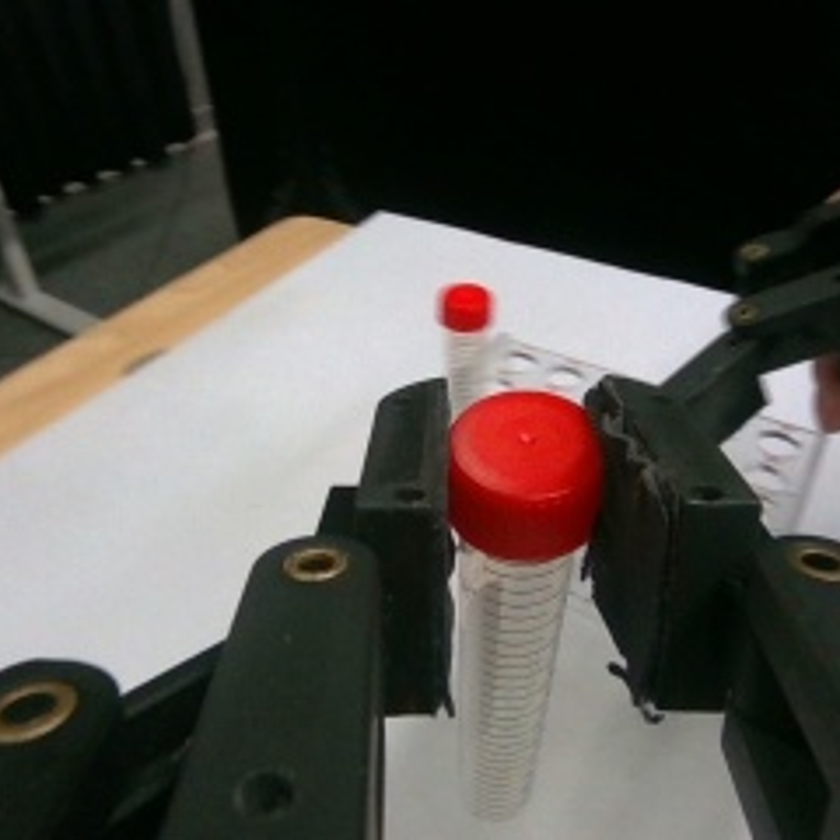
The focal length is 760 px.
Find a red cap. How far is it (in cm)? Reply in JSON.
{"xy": [526, 449], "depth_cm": 8.9}
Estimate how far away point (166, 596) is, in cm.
34.1
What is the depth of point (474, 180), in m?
1.27
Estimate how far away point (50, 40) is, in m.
2.04
